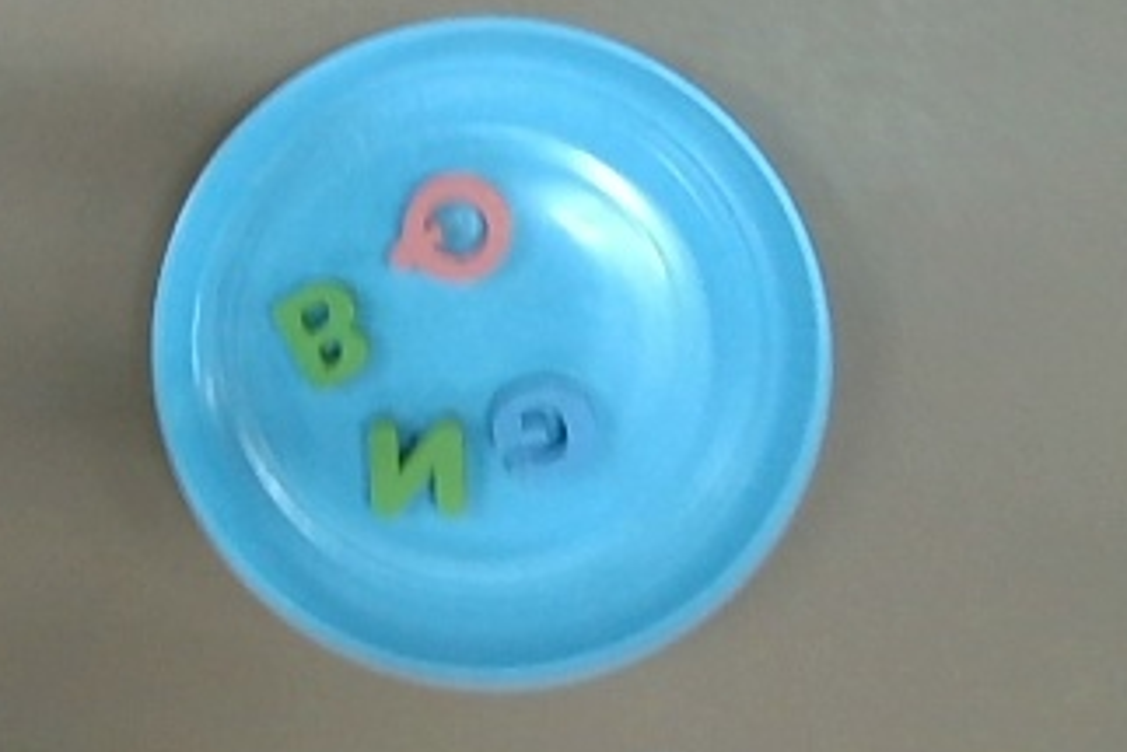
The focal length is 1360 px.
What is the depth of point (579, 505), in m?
0.416
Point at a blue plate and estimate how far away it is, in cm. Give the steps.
Position in the image: (495, 344)
Edge pixels: (155, 351), (831, 351)
Size in pixels = 831 - 155 = 676 px
Actual size ≈ 19.7 cm
Depth = focal length * actual size / size in pixels = 1360 * 19.7 / 676 = 39.6 cm
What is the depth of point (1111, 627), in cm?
41.6
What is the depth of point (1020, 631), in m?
0.418
